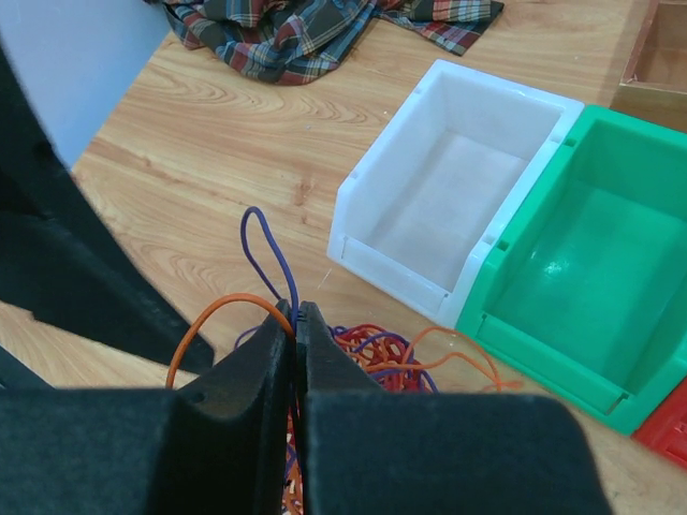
how far away is the spot at pixel [337, 284] from the camera in this shot
A rough figure will do. Answer: Around 411 mm.
I'm wondering how far the spot at pixel [513, 174] is from the spot at pixel [337, 284]. A rough figure will do. Answer: Around 180 mm.
Which one's nearer, the spot at pixel [653, 238] or the spot at pixel [447, 182]? Answer: The spot at pixel [653, 238].
Find the distance between the spot at pixel [513, 174] and the camera. A rough figure will do. Answer: Around 407 mm.
